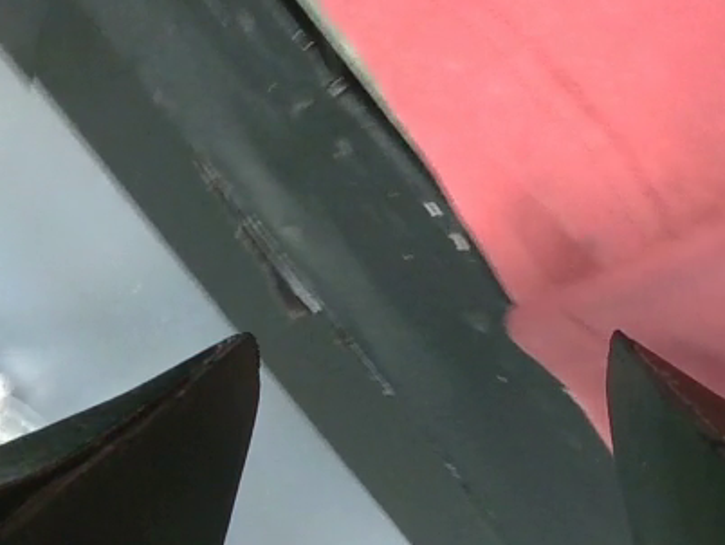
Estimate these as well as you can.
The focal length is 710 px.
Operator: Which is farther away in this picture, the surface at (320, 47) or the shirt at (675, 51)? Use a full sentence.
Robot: Of the surface at (320, 47) and the shirt at (675, 51), the more distant from the viewpoint is the surface at (320, 47).
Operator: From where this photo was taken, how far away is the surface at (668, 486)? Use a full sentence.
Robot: From where the picture was taken, the surface at (668, 486) is about 0.100 metres away.
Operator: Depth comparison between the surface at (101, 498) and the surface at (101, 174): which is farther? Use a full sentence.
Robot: Between the surface at (101, 498) and the surface at (101, 174), the object deeper in the scene is the surface at (101, 174).
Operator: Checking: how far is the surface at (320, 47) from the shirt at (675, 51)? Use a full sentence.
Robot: A straight line from the surface at (320, 47) to the shirt at (675, 51) would be 0.093 metres long.
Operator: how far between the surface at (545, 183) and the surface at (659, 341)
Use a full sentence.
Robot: The real-world distance between the surface at (545, 183) and the surface at (659, 341) is approximately 0.047 metres.
